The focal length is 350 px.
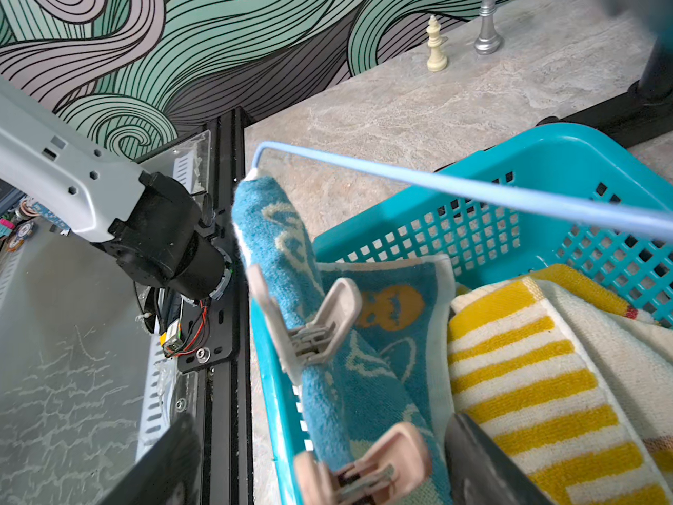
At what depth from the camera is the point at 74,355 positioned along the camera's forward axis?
17.28 inches

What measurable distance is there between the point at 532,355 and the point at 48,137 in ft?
1.11

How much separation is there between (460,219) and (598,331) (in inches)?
5.62

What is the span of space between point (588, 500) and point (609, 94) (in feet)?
1.22

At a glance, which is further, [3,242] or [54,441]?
[3,242]

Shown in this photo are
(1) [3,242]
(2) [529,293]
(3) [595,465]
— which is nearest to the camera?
(3) [595,465]

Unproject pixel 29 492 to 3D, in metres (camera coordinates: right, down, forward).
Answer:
(-0.335, 0.243, 0.365)

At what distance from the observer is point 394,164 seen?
42.0cm

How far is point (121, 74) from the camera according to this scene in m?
0.49

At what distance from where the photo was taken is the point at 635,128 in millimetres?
322

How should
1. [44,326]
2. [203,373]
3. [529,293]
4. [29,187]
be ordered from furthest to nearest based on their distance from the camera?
1. [44,326]
2. [203,373]
3. [29,187]
4. [529,293]

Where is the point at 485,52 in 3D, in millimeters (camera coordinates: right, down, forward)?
(192, -243, 453)

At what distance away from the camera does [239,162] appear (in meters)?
0.51

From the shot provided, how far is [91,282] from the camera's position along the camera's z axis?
1.627 feet

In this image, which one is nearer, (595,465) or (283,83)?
(595,465)

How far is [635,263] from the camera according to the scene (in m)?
0.23

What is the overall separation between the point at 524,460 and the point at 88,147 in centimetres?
34.0

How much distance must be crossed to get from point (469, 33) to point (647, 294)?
15.96 inches

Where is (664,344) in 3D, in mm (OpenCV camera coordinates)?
(189, 50, 217)

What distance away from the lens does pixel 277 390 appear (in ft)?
0.73

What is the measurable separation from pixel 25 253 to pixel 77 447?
1.351 ft

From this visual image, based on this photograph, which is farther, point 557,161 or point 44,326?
point 44,326

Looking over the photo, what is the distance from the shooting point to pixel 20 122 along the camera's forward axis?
217 millimetres
